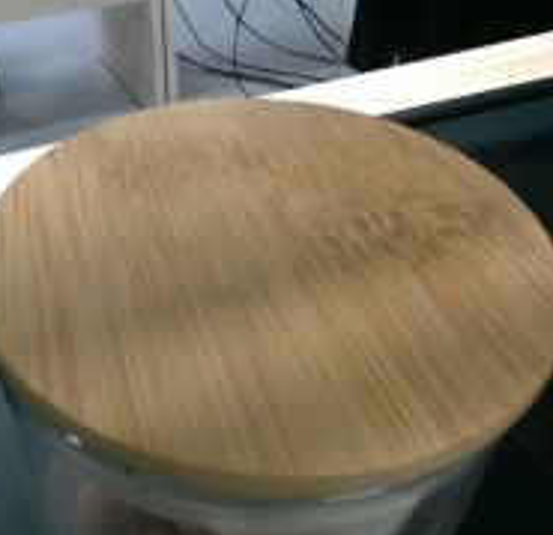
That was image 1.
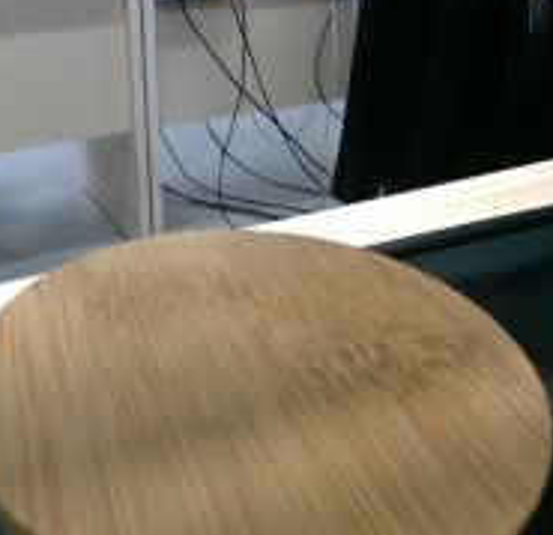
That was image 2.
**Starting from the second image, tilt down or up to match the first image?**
down

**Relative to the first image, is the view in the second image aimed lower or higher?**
higher

